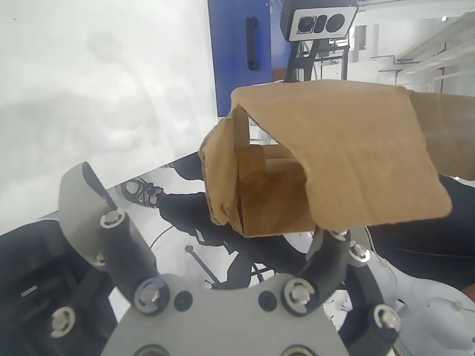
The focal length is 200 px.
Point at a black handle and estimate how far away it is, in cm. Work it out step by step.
Pixel: (252, 21)
Edge pixels: (251, 17), (253, 70)
Size in pixels = √((253 - 251)² + (70 - 17)²) = 53 px
Real size ≈ 14.5 cm
Depth = focal length · real size / size in pixels = 200 · 14.5 / 53 = 54.7 cm
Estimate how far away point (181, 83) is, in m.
0.459
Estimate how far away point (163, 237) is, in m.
1.380
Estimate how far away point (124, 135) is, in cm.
33.6
